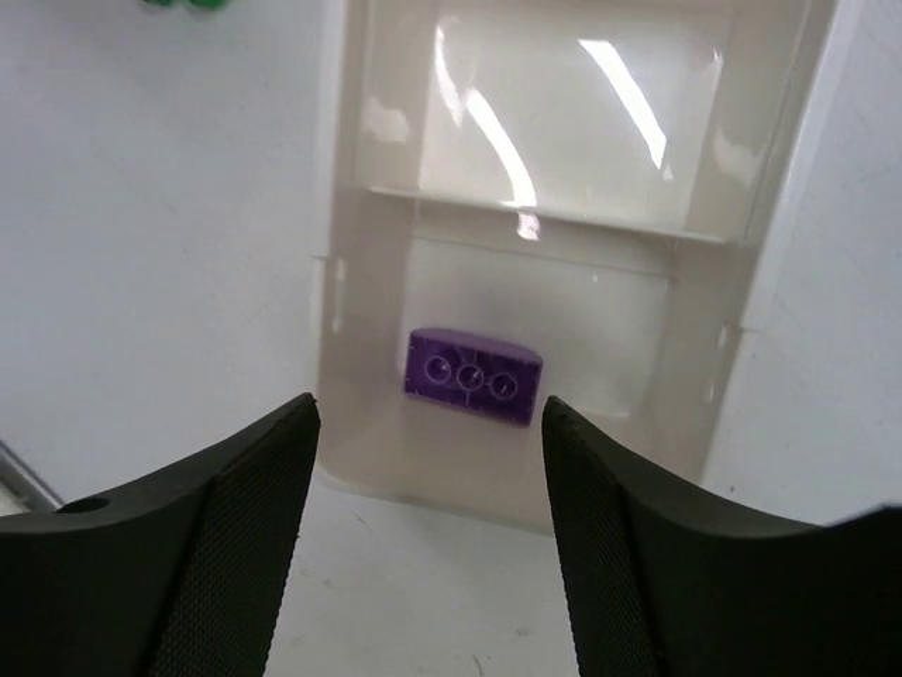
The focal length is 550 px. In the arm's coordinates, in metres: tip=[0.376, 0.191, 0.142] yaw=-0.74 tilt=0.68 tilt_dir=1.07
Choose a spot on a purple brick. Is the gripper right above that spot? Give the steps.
Purple brick: at (472, 375)
Spot straight below the gripper: (487, 321)
Error right in the image ≈ -0.004 m
Error up in the image ≈ -0.021 m
Image right, in the arm's axes = (cos(yaw), sin(yaw)) = (cos(-0.74), sin(-0.74)) = (0.738, -0.674)
Image up, in the arm's axes = (-sin(yaw), cos(yaw)) = (0.674, 0.738)
Move = error right × image right + error up × image up = -0.004 × (0.738, -0.674) + (-0.021) × (0.674, 0.738) = (-0.017, -0.013) m
Goal = tip + move = (0.376, 0.191) + (-0.017, -0.013) = (0.359, 0.178) m
Length of the move = √((-0.017)² + (-0.013)²) = 0.021 m
Lined up (within 0.02 m)? 0.021 ≥ 0.02, so no
